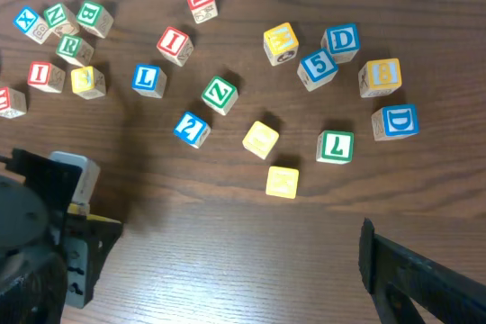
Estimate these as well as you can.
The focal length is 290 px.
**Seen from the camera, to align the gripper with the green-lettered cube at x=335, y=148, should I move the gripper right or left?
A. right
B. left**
A

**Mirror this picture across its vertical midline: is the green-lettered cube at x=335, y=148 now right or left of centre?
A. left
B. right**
A

